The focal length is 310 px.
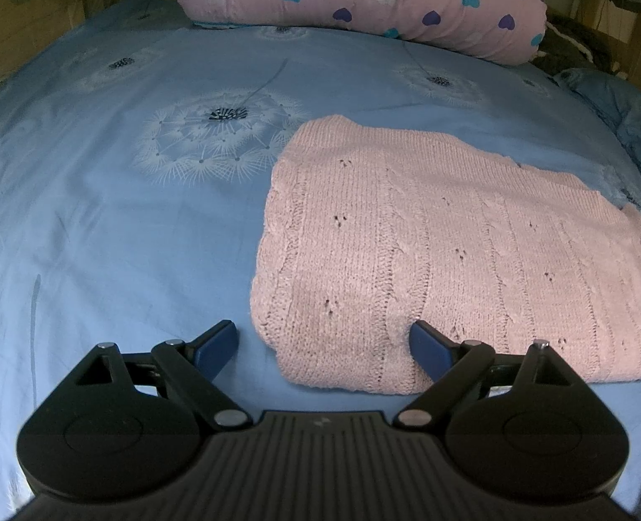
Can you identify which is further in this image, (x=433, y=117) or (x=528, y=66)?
(x=528, y=66)

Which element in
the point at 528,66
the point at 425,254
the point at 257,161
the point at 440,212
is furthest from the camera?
the point at 528,66

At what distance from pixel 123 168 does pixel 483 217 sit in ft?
1.024

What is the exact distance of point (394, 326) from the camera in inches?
5.96

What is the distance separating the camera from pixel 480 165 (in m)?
0.271

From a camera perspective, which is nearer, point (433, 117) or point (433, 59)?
point (433, 117)

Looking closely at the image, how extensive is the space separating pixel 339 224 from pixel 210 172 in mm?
136

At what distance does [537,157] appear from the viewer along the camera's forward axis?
309mm

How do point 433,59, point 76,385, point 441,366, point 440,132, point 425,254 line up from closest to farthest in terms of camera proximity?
point 76,385 < point 441,366 < point 425,254 < point 440,132 < point 433,59

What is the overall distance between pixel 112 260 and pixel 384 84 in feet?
1.335

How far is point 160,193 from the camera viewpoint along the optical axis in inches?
8.93

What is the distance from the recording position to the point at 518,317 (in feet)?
0.511

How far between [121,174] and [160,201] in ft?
0.226

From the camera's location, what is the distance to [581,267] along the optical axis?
0.556 feet

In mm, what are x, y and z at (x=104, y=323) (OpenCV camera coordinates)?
(-136, 41, 160)

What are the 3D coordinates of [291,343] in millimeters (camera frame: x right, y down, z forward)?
(-13, 39, 141)

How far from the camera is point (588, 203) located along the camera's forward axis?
252mm

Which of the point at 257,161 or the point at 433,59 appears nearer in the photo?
the point at 257,161

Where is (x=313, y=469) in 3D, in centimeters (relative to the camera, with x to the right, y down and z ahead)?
(-0.1, 3.7, 4.7)

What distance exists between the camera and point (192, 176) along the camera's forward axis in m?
0.239

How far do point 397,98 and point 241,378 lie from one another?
1.226ft

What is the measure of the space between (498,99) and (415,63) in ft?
0.560

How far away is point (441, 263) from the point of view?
16.9cm
